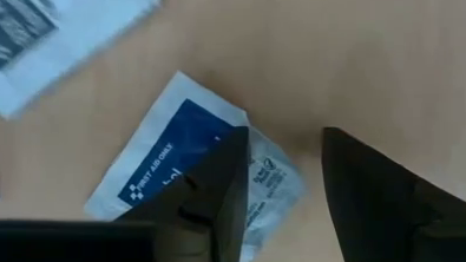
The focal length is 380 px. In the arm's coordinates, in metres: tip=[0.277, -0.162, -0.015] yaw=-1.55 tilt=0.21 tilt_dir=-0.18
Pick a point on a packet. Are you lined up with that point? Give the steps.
Packet: at (190, 120)
Going straight down, the gripper lands at: (272, 145)
Error right in the picture ~ -0.022 m
Error up in the picture ~ 0.010 m
Picture right, in the arm's axes = (cos(yaw), sin(yaw)) = (cos(-1.55), sin(-1.55)) = (0.021, -1.000)
Picture up, in the arm's axes = (-sin(yaw), cos(yaw)) = (1.000, 0.021)
Move = error right * picture right + error up * picture up = -0.022 * (0.021, -1.000) + 0.010 * (1.000, 0.021) = (0.010, 0.022) m
Target = tip + move = (0.277, -0.162) + (0.010, 0.022) = (0.287, -0.140) m
Distance to move = sqrt(0.010**2 + 0.022**2) = 0.024 m
Lined up (within 0.02 m)? 0.024 >= 0.02, so no
